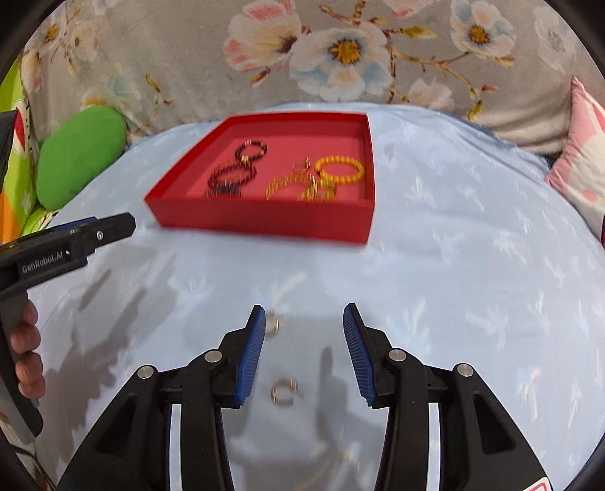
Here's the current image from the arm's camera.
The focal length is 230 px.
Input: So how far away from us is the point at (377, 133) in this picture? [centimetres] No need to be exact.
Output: About 35 centimetres.
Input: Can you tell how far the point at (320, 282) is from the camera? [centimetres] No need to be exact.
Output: 18 centimetres.
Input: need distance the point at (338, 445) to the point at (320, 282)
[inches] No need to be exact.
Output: About 5 inches, straight-line.
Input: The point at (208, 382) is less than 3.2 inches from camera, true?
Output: yes
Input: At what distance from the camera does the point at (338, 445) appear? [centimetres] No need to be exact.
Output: Close to 11 centimetres.
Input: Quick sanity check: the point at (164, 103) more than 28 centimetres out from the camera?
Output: yes
